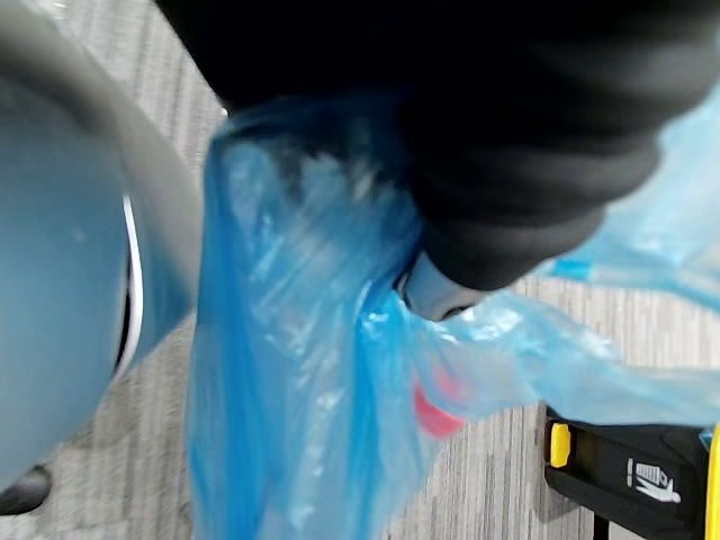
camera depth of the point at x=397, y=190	2.8 inches.
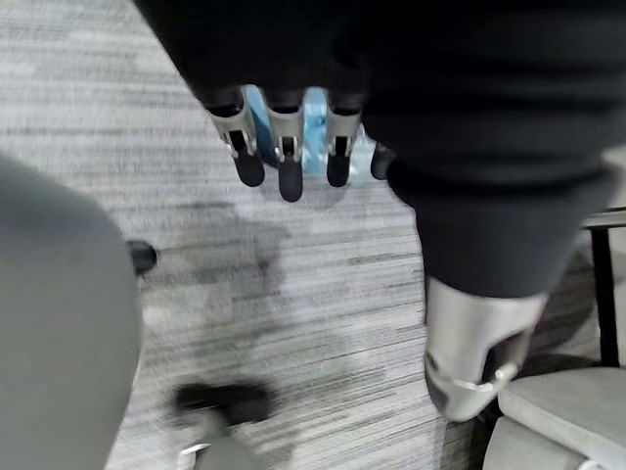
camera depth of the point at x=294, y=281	23.7 inches.
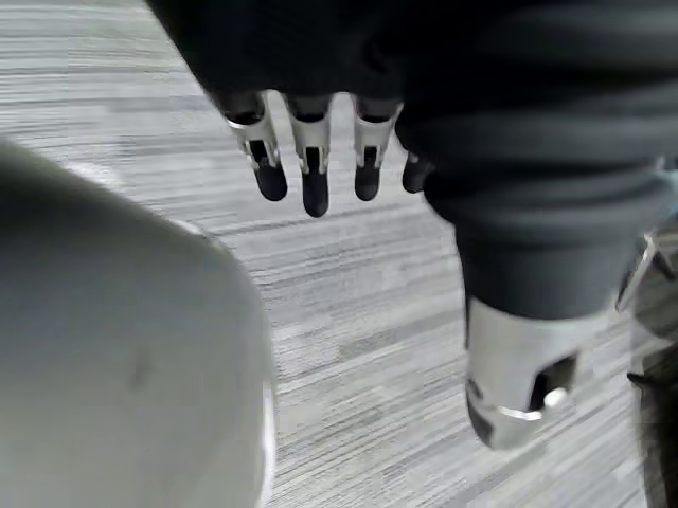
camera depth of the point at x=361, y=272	25.2 inches.
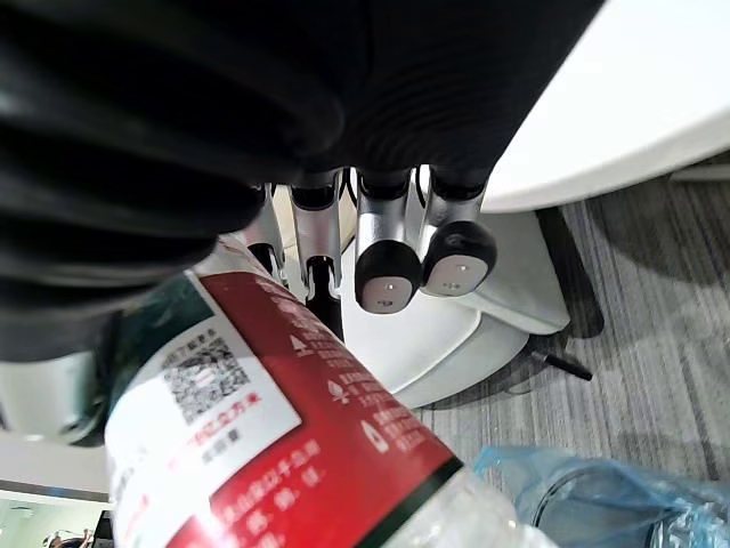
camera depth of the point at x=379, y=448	2.6 inches.
